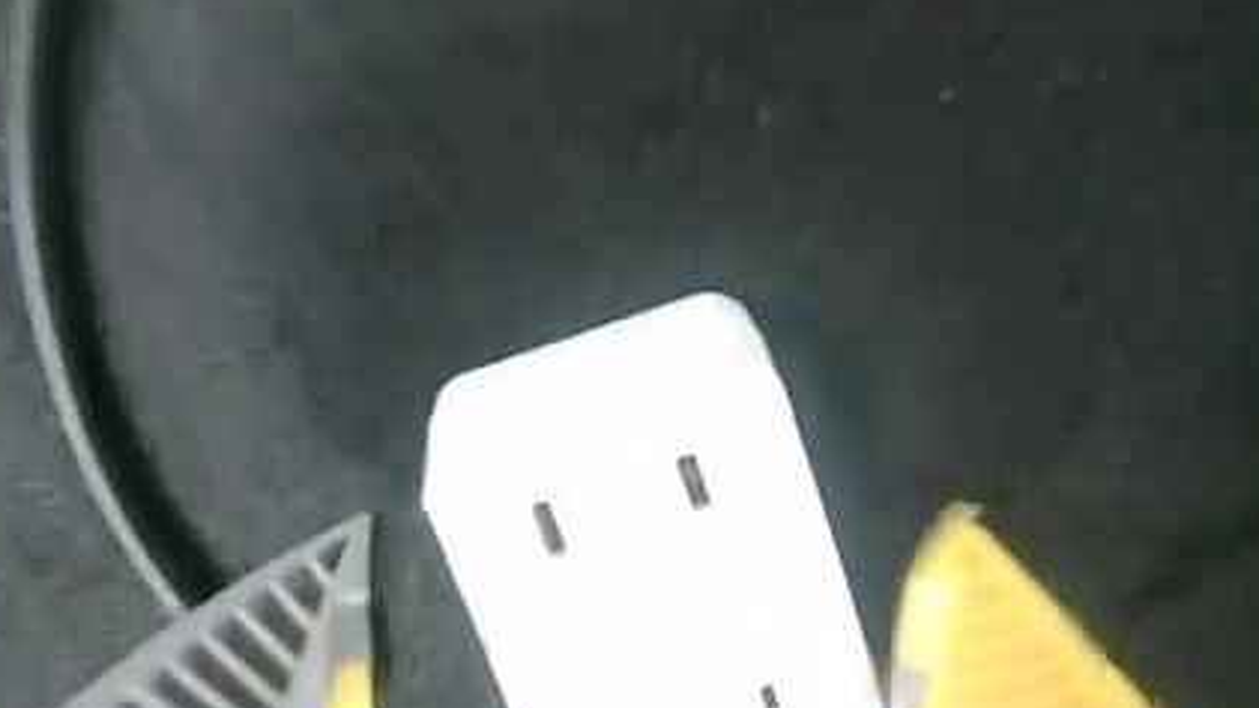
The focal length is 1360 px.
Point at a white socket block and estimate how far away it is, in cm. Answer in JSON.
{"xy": [662, 607], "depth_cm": 11.6}
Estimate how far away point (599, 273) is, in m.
0.121
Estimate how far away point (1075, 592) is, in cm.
12.9
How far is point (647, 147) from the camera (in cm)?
11.7
